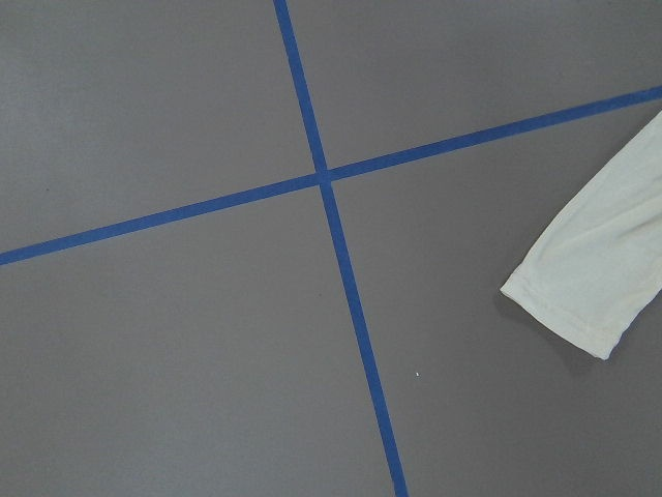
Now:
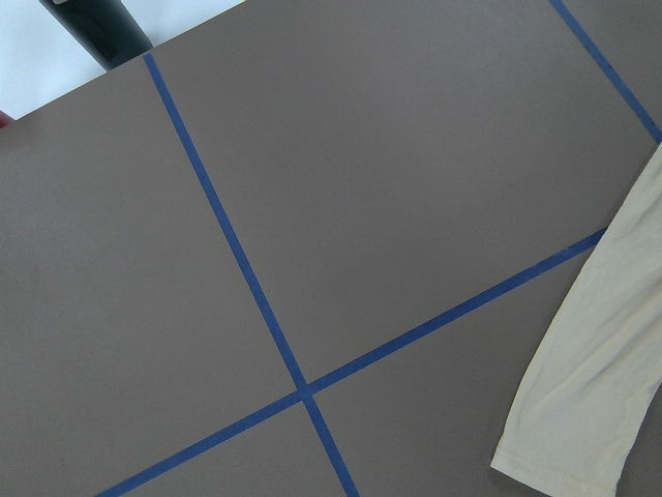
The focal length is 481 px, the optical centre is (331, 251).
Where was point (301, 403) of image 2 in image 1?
[317, 187]
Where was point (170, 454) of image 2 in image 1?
[166, 208]
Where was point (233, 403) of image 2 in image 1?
[244, 171]
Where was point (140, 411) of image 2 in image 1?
[140, 158]
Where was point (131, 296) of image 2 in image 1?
[150, 31]
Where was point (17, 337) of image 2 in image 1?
[12, 48]
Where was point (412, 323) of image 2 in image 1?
[457, 131]
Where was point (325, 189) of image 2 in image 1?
out of view
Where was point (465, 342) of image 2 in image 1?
[509, 163]
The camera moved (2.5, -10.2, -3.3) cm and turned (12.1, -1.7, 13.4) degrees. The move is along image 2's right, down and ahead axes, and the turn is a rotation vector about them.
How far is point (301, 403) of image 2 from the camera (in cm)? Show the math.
In image 1: (317, 187)
Lens distortion: small
Without the rotation = (317, 187) rotated by (-12.1, 1.7, -13.4) degrees = (329, 291)
Disparity in y = 291 - 403 = -112 px
Pixels from centre = 291 - 251 = 40 px
Depth = (focal length * move down - pixels from centre * move ahead) / disparity = (481 * (-10.2) - 40 * (-3.3)) / (-112) = (-4906.2 - (-132)) / (-112) = -4774.2 / (-112) = 42.6 cm
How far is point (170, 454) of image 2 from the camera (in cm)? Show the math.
In image 1: (166, 208)
Lens distortion: small
Without the rotation = (166, 208) rotated by (-12.1, 1.7, -13.4) degrees = (186, 347)
Disparity in y = 347 - 454 = -107 px
Pixels from centre = 347 - 251 = 96 px
Depth = (focal length * move down - pixels from centre * move ahead) / disparity = (481 * (-10.2) - 96 * (-3.3)) / (-107) = (-4906.2 - (-316.8)) / (-107) = -4589.4 / (-107) = 42.9 cm
